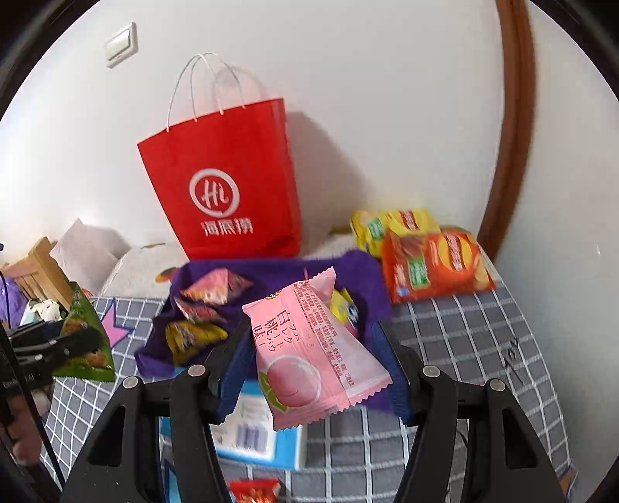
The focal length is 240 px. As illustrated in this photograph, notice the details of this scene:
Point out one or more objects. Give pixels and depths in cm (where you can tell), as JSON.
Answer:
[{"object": "red paper bag", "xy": [228, 185], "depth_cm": 31.8}, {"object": "blue tissue pack", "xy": [255, 437], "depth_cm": 17.0}, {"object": "wooden chair", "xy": [35, 271]}, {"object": "pink peach snack packet", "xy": [309, 348], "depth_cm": 9.3}, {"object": "grey checked bedcover", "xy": [483, 348], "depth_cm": 25.8}, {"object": "purple cloth", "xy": [267, 271], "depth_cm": 38.3}]

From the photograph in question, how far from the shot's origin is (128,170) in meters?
0.391

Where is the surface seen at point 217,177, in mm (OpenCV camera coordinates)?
(-139, -124, 308)

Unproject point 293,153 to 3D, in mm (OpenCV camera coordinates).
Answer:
(-37, -203, 408)

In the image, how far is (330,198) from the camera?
470 mm

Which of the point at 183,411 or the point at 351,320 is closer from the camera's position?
the point at 183,411

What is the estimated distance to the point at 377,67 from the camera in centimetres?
29.2

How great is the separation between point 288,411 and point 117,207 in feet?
2.141

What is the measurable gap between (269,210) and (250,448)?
0.312 meters

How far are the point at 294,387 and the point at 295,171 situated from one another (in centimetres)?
41.4

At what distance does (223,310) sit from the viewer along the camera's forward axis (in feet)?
1.148

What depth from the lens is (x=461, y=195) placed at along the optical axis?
457 millimetres

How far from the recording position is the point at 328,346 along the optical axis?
0.093 meters

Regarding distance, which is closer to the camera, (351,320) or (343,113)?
(351,320)

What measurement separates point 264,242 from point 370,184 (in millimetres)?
237

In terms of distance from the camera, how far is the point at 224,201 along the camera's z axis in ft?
1.100

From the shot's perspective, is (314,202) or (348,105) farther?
(314,202)

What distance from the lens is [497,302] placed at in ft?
1.010
